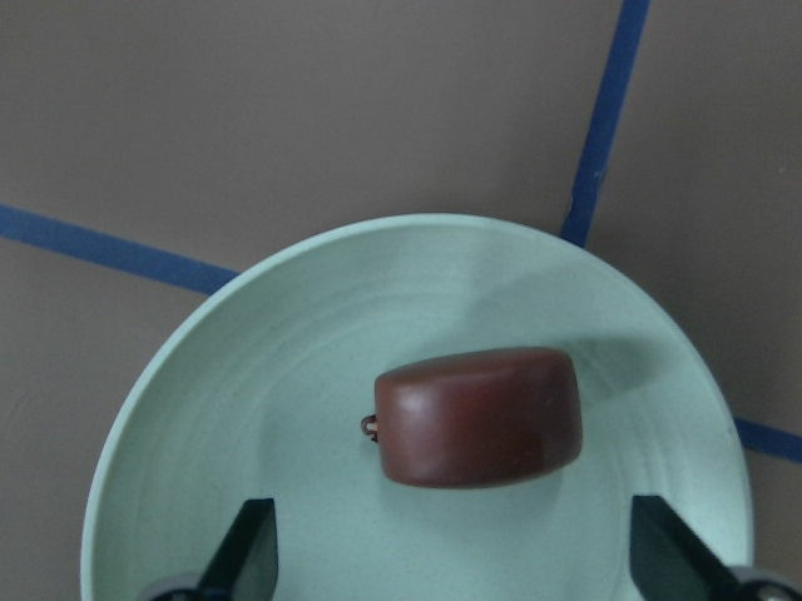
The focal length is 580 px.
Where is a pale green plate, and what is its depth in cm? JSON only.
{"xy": [248, 406], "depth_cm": 17.9}
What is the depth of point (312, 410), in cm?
18.4
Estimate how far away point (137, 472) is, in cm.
16.4
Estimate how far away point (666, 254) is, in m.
0.205
